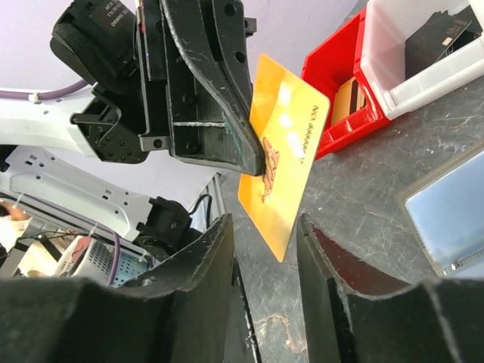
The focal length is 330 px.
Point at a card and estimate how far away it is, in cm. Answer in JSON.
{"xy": [290, 106], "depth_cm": 13.8}
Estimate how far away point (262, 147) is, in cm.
15.9
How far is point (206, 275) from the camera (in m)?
0.082
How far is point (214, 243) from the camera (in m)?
0.105
